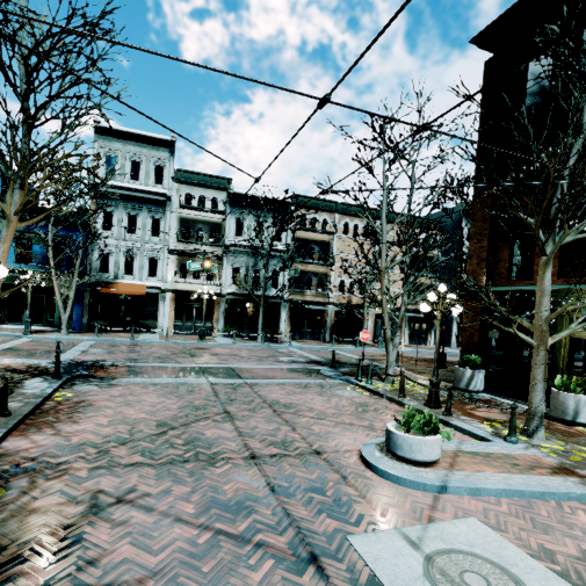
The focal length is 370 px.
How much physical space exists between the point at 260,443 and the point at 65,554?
13.2 feet

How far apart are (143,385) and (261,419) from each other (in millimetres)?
4707

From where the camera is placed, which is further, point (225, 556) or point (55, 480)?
point (55, 480)

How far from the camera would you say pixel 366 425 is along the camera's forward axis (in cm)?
918

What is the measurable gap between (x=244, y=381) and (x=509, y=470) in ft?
28.9

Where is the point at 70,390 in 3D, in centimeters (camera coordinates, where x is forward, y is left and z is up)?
(1031, 636, -281)

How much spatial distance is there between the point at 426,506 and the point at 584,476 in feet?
11.9

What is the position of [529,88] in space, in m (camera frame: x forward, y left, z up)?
(13.88, -8.42, 7.22)

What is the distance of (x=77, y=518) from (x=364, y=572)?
3530mm

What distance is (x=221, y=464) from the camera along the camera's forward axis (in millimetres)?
6265

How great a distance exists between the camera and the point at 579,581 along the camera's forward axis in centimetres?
400

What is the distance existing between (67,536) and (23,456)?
272 centimetres

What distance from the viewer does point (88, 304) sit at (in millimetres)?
25559

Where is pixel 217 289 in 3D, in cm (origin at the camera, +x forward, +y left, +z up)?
(2850, 583, 16)

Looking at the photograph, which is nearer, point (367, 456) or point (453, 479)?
point (453, 479)

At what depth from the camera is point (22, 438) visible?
22.1 ft

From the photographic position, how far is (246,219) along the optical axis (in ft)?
97.0

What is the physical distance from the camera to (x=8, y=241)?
30.0 feet

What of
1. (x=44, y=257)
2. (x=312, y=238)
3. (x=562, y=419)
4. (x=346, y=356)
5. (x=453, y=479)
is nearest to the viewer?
(x=453, y=479)

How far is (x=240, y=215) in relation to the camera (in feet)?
96.1

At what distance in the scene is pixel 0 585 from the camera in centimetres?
330

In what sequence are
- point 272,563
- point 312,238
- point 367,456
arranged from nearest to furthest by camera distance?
1. point 272,563
2. point 367,456
3. point 312,238
